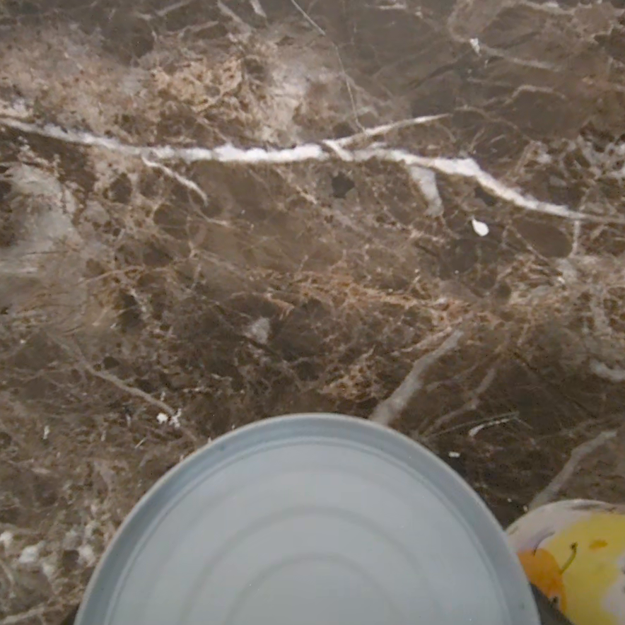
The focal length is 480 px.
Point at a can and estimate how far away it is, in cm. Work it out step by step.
Pixel: (309, 613)
Opposite edges: (86, 591), (530, 591)
Apparent span = 530 - 86 = 444 px
Physical span ≈ 7.2 cm
Distance from the camera = focal length · physical span / apparent span = 480 · 7.2 / 444 = 7.8 cm
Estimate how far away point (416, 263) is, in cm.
15.9
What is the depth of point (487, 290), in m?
0.159
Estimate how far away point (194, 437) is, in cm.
14.1
